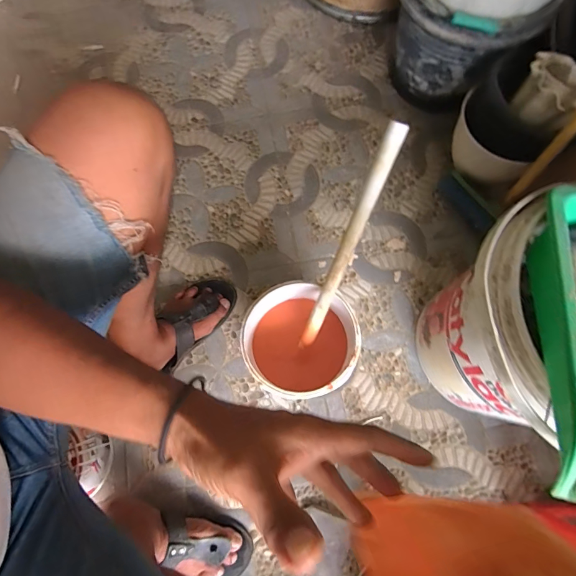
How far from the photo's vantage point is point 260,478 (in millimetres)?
192

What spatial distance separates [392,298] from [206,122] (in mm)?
621

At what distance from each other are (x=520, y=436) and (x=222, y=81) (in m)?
1.052

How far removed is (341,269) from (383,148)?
0.172m

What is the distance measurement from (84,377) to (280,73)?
90.7 centimetres

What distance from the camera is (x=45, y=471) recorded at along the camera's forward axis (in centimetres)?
40.0

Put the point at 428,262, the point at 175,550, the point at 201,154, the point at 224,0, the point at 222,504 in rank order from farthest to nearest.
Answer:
the point at 224,0 → the point at 201,154 → the point at 428,262 → the point at 222,504 → the point at 175,550

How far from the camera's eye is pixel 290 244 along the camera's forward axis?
0.785 meters

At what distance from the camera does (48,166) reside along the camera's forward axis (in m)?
0.327

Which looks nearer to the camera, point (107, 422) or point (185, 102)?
point (107, 422)

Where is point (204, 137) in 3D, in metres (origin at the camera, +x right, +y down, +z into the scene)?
(-0.205, -0.368, 0.862)

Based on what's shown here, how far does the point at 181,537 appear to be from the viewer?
22.62 inches

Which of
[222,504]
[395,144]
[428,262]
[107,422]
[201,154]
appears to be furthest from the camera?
[201,154]

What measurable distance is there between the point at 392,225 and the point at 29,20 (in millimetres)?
1158

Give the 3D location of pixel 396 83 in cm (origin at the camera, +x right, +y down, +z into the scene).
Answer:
(27.4, -51.5, 88.7)

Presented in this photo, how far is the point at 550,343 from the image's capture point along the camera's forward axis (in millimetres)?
332

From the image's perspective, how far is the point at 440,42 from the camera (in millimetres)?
686

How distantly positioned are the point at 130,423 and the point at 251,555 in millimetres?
524

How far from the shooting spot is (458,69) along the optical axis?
0.738 m

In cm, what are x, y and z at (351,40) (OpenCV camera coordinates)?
(16.7, -65.5, 92.9)

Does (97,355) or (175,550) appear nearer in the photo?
(97,355)

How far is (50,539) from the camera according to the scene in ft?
1.177
